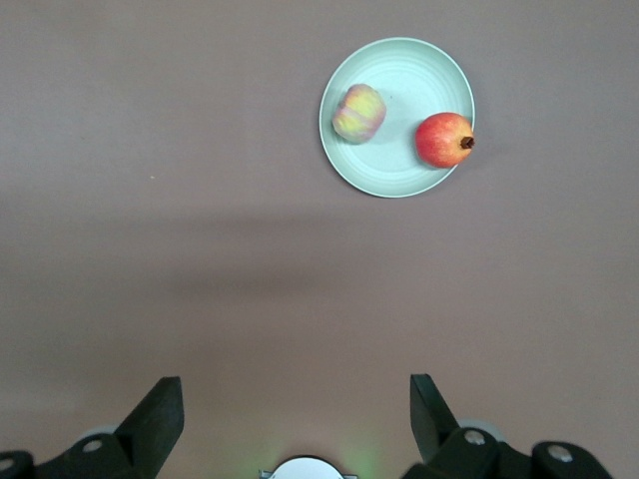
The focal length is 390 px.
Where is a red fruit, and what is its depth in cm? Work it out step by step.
Location: (444, 140)
Opposite edges: (415, 139), (473, 139)
Span in pixels = 473 − 415 = 58 px
Physical span ≈ 7.6 cm
Depth = focal length × physical span / span in pixels = 390 × 7.6 / 58 = 51.1 cm
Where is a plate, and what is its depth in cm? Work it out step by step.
Location: (420, 82)
Opposite edges: (362, 189), (428, 43)
Span in pixels = √((428 − 362)² + (189 − 43)²) = 160 px
Physical span ≈ 22.6 cm
Depth = focal length × physical span / span in pixels = 390 × 22.6 / 160 = 55.1 cm
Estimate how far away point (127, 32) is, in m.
0.581
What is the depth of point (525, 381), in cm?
65.8
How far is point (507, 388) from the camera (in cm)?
66.3
